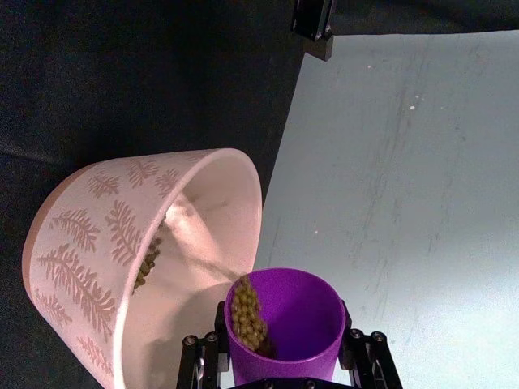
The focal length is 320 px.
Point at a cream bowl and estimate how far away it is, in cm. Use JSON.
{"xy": [122, 268], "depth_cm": 11.1}
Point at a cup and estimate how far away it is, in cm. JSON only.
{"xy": [284, 325], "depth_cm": 16.8}
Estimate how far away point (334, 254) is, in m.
0.71
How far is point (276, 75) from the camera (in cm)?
39.6
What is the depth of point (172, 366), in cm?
18.1
